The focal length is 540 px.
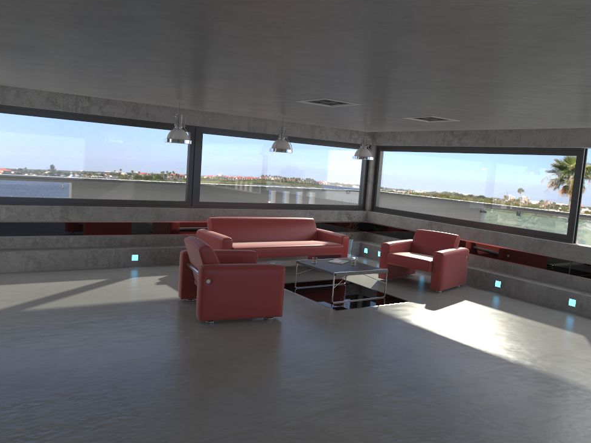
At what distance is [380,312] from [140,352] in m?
3.34

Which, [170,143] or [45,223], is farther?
[170,143]

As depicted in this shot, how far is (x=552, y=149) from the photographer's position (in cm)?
873

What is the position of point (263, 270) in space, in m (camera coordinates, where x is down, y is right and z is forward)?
(0.58, -0.38, 6.30)

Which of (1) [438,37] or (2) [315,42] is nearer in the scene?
(1) [438,37]

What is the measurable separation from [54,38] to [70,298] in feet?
12.8

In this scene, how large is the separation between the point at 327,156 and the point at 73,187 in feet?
17.1

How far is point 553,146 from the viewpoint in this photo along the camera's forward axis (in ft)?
28.1

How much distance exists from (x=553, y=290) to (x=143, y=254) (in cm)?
659

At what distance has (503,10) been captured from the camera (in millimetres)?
2469

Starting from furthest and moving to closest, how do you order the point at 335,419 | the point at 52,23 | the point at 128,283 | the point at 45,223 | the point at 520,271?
the point at 520,271, the point at 45,223, the point at 128,283, the point at 335,419, the point at 52,23

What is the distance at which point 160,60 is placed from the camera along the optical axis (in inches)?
172

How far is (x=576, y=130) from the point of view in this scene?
27.1ft

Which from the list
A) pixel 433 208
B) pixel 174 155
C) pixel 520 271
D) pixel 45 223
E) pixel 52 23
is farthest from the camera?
pixel 433 208

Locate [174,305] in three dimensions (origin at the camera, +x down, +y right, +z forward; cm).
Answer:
(106, -154, 681)

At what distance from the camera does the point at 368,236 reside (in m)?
12.2

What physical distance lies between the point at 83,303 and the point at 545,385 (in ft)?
17.1

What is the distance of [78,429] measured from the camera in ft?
11.8

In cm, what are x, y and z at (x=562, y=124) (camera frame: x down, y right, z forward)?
(-124, 341, 684)

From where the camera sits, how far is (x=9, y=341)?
5121 millimetres

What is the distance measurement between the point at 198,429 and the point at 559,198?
23.8 ft

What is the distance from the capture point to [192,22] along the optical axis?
308cm

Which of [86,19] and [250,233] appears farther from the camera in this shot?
[250,233]
